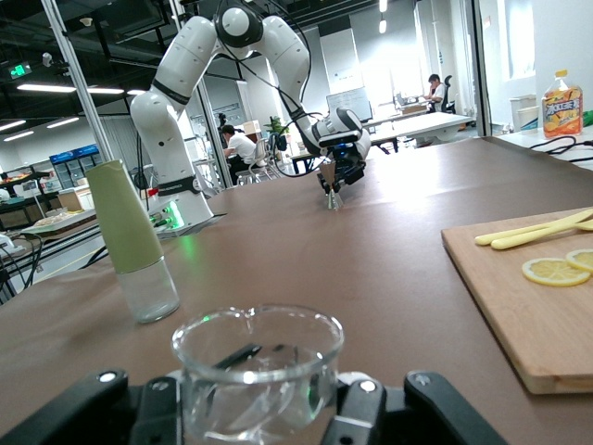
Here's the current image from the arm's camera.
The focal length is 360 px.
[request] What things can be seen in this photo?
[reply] There is a white robot arm, a clear glass cup, a bottle with a green upper part, a wooden board with lemon slices, an orange bottle, and people at desks in the background.
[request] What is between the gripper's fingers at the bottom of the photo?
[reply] A clear glass cup
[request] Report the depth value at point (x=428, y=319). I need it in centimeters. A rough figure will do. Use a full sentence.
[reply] Point (x=428, y=319) sits 38cm from the camera.
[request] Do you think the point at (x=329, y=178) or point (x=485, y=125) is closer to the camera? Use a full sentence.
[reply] For the point at (x=329, y=178) versus point (x=485, y=125), closer to the camera is the point at (x=329, y=178).
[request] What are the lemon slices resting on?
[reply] The wooden cutting board
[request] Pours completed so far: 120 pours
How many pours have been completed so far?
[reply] So far, 120 pours have been completed.
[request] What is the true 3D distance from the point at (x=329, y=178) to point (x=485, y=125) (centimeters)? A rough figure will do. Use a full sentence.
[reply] Measured point to point, the point at (x=329, y=178) and point (x=485, y=125) are 89cm apart.
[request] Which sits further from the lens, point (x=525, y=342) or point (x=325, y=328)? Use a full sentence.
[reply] Of point (x=325, y=328) and point (x=525, y=342), the more distant from the viewpoint is point (x=525, y=342).
